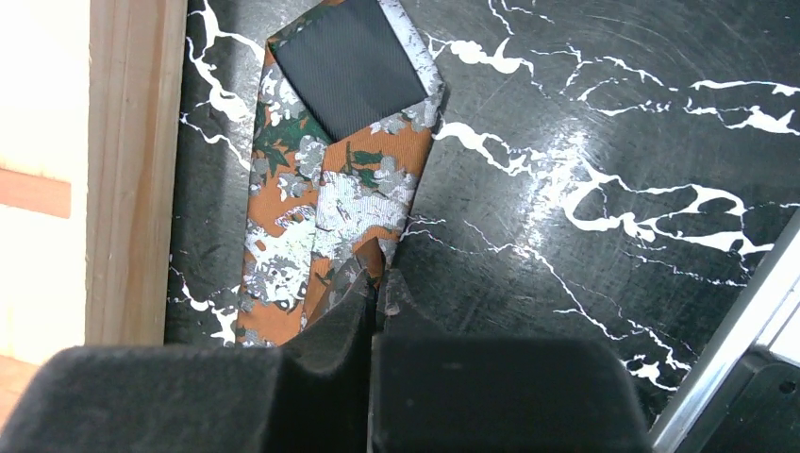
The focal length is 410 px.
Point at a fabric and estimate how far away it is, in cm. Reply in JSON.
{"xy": [331, 183], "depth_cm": 17.7}
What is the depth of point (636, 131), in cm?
16.6
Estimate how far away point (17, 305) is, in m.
0.222
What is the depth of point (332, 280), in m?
0.184
